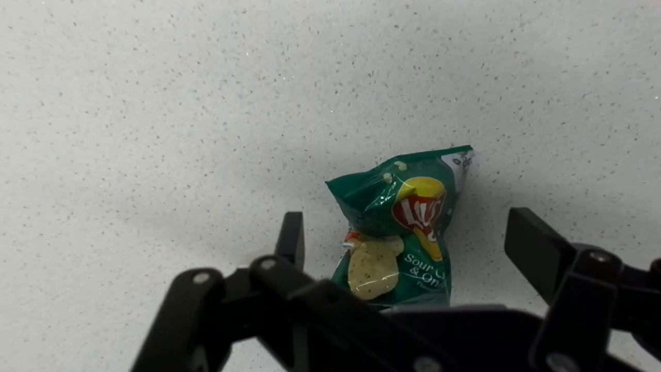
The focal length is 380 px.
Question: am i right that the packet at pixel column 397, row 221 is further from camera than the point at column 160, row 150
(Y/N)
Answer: N

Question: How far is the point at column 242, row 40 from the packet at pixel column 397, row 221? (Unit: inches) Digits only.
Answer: 7.3

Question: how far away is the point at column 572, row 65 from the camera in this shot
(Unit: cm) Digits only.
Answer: 28.6

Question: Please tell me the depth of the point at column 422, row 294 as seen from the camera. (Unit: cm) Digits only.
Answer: 27.5

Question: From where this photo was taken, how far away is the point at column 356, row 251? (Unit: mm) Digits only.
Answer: 300

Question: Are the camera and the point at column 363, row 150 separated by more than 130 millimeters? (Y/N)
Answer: Y

